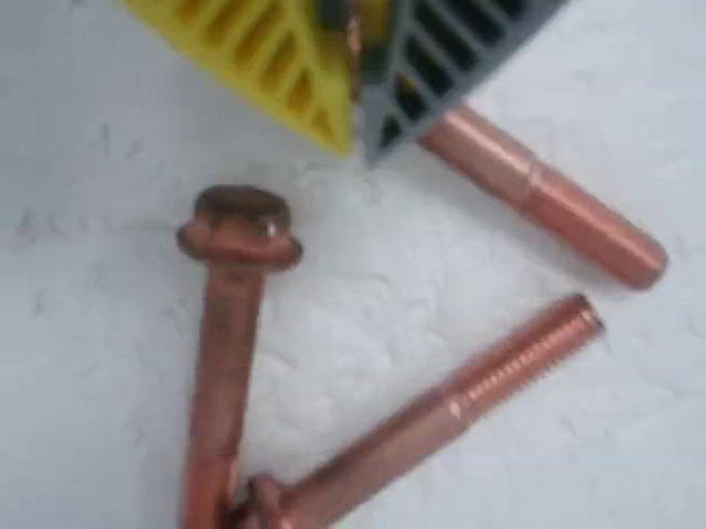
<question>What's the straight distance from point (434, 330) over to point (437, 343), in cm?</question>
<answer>About 0.4 cm.</answer>
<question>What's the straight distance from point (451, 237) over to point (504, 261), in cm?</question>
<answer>About 1.6 cm.</answer>
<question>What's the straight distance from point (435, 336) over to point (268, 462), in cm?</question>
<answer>About 5.8 cm.</answer>
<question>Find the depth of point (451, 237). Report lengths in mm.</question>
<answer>About 134 mm.</answer>
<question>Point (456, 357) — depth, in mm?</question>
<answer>About 139 mm.</answer>
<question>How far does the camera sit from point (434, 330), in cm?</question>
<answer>About 13.8 cm.</answer>
